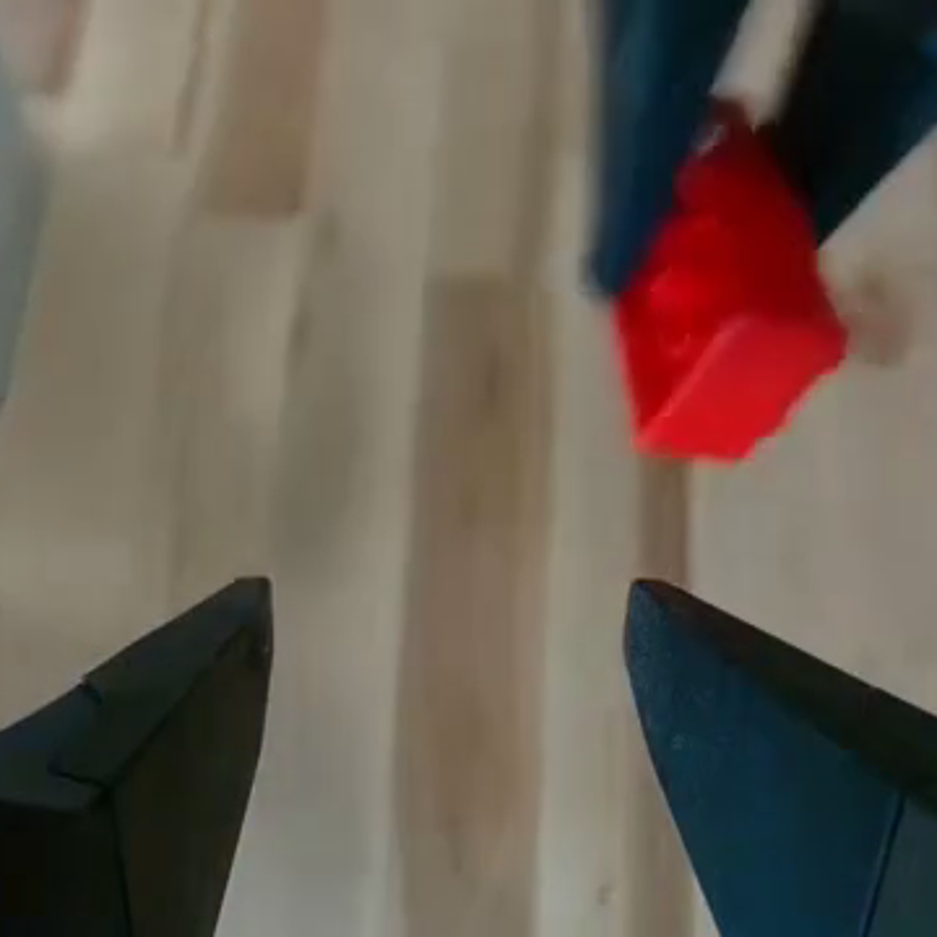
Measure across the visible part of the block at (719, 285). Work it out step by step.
Actual span ≈ 3.3 cm
Endpoints: (614, 302), (817, 271)
Apparent span = √((817 − 614)² + (302 − 271)²) = 205 px
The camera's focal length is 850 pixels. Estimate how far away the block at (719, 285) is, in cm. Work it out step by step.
Distance from the camera = focal length × actual span / apparent span = 850 × 3.3 / 205 = 13.7 cm
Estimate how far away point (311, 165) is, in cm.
29.5
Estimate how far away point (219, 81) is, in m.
0.305
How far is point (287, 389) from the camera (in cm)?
27.4
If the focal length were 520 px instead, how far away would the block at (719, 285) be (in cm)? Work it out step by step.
Distance from the camera = focal length × actual span / apparent span = 520 × 3.3 / 205 = 8.4 cm
